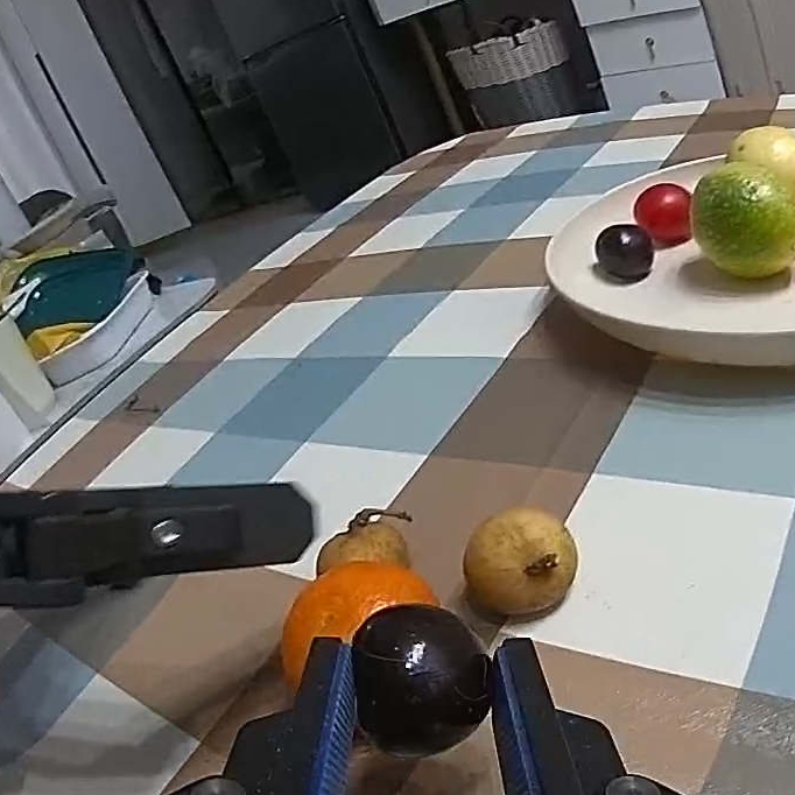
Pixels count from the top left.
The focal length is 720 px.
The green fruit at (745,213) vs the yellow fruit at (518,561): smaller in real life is the yellow fruit.
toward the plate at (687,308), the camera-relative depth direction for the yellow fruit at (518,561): farther
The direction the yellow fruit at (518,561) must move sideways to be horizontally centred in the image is left.
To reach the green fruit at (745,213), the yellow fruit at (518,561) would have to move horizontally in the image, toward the right.
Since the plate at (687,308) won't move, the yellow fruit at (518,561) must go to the right in the image to meet it.
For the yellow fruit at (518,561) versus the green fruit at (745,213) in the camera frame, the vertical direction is down.
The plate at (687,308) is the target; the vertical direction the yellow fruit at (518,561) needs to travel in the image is up.
